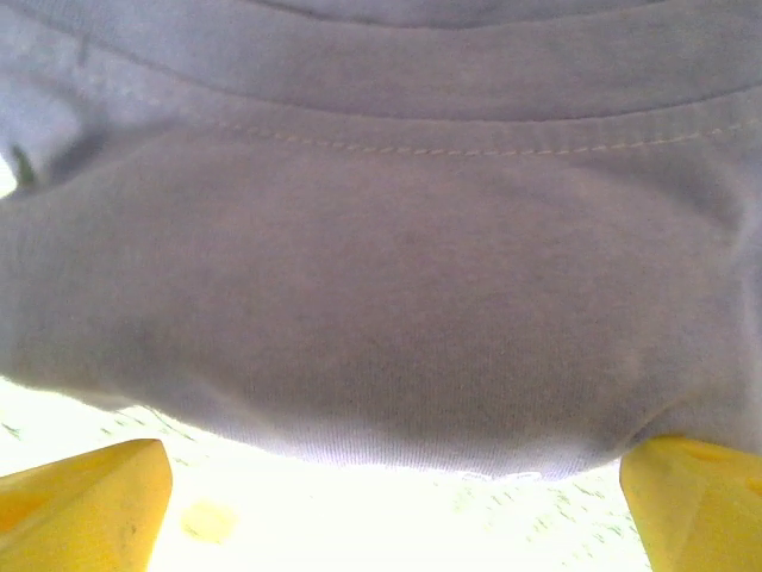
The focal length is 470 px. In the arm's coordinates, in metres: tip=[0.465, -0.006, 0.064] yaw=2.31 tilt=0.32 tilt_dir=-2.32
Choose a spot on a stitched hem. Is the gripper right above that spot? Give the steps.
Stitched hem: pixel (475, 137)
Spot straight below the gripper: (395, 421)
Offset right in the image ≈ 0.022 m
Offset up in the image ≈ 0.069 m
Image right, in the arm's axes = (cos(yaw), sin(yaw)) = (cos(2.31), sin(2.31)) = (-0.674, 0.739)
Image up, in the arm's axes = (-sin(yaw), cos(yaw)) = (-0.739, -0.674)
Move = offset right × image right + offset up × image up = 0.022 × (-0.674, 0.739) + 0.069 × (-0.739, -0.674) = (-0.066, -0.030) m
Target = tip + move = (0.465, -0.006) + (-0.066, -0.030) = (0.399, -0.036) m
Distance to move = √((-0.066)² + (-0.030)²) = 0.072 m
Lined up (within 0.02 m)? 0.072 ≥ 0.02, so no
